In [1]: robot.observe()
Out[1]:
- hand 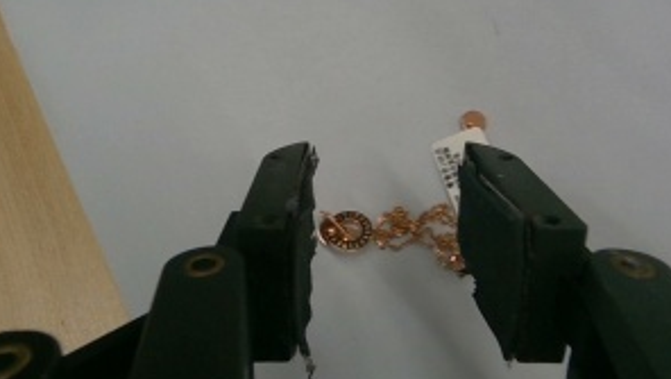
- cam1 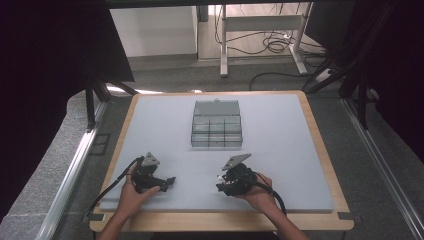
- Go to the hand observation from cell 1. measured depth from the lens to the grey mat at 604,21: 148 millimeters.
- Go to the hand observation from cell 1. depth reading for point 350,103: 151 millimeters.
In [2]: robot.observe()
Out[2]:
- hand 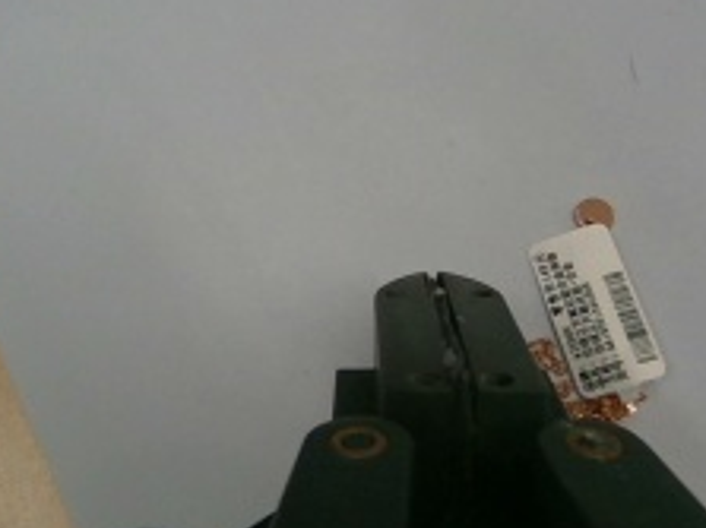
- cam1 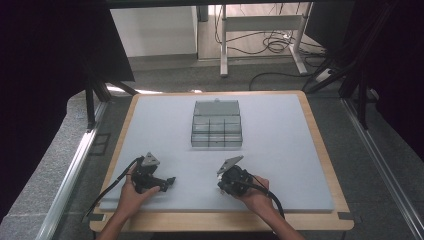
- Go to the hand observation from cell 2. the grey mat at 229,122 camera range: 146 millimeters.
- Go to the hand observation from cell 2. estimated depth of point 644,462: 67 millimeters.
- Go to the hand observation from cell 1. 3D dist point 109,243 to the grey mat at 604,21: 164 millimeters.
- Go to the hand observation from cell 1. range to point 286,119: 152 millimeters.
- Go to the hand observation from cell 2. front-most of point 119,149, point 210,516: Point 210,516.
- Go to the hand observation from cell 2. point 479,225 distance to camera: 134 millimeters.
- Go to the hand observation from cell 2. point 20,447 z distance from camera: 145 millimeters.
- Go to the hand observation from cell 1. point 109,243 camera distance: 146 millimeters.
